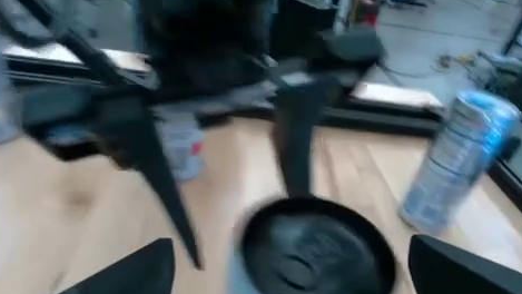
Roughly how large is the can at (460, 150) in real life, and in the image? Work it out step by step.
Physical size ≈ 14.0 cm
Edges: (412, 224), (496, 96)
Size in pixels = √((496 − 412)² + (224 − 96)²) = 153 px
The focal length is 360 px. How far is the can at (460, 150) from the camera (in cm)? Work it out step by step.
Depth = focal length × physical size / size in pixels = 360 × 14.0 / 153 = 32.9 cm
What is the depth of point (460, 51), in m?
3.842
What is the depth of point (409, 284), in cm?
32.0
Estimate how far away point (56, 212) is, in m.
0.325
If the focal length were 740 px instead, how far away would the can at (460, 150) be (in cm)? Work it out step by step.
Depth = focal length × physical size / size in pixels = 740 × 14.0 / 153 = 67.7 cm
